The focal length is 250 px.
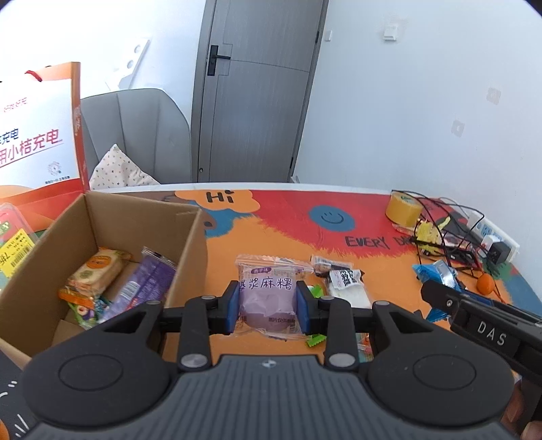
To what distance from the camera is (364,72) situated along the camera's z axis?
112.3 cm

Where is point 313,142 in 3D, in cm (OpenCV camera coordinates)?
(34.0, -62.5, 177.1)

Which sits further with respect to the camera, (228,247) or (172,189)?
(172,189)

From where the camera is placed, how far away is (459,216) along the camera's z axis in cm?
62.6

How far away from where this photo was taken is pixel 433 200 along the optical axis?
0.68 meters

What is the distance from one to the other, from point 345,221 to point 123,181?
0.69m

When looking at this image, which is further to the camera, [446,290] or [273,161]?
[273,161]

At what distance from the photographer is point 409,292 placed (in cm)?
34.0

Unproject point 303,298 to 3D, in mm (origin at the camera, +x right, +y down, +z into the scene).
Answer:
(17, 34, 116)

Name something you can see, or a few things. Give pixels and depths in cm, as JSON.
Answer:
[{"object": "worktop", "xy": [305, 237], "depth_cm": 41.6}, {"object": "purple mochi packet", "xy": [266, 298], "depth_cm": 13.3}, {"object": "cardboard box", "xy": [189, 243], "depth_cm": 20.9}]

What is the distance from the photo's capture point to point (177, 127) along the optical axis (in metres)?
0.81

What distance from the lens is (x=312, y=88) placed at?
1.72m

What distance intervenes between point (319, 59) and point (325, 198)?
1594 mm

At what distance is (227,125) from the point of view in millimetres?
1790

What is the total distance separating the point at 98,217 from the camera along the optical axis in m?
0.26

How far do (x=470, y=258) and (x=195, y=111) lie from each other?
1.81m

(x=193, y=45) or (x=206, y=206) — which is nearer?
(x=206, y=206)

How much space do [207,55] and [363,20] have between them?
1058 mm
